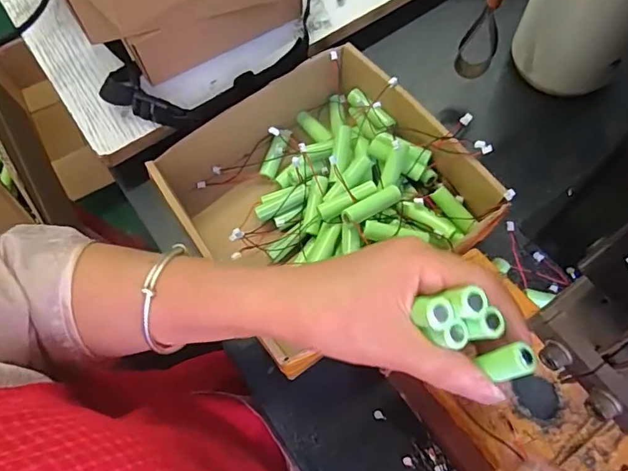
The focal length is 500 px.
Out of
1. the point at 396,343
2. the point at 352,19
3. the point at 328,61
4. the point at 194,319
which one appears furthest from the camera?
the point at 352,19

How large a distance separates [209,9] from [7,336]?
0.282m

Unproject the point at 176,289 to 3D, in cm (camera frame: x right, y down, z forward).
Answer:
(-7.4, 2.9, 26.7)

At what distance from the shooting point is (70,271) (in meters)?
0.286

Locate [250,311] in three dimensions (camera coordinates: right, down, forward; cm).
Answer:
(-3.2, 3.8, 24.9)

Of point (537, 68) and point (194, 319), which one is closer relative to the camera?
point (194, 319)

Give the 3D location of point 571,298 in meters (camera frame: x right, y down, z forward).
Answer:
(0.102, 0.025, 0.196)

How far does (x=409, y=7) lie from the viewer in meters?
0.516

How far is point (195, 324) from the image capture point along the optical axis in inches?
10.50

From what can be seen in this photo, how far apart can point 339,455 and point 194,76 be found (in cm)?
34.6

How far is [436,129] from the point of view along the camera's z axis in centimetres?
39.6

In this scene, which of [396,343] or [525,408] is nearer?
[396,343]

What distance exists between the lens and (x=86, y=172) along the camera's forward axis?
3.987 feet

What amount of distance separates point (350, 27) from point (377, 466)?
390mm

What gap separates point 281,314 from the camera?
241 millimetres

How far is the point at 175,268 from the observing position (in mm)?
276

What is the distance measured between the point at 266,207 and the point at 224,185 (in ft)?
0.193

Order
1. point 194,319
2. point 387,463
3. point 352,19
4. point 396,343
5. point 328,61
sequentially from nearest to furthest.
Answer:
1. point 396,343
2. point 194,319
3. point 387,463
4. point 328,61
5. point 352,19

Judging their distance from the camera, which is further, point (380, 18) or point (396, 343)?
point (380, 18)

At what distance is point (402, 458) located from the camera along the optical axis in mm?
353

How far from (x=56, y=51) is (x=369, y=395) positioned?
425 mm

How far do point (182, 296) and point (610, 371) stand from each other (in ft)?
0.649

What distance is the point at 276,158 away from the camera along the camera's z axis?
0.444 metres
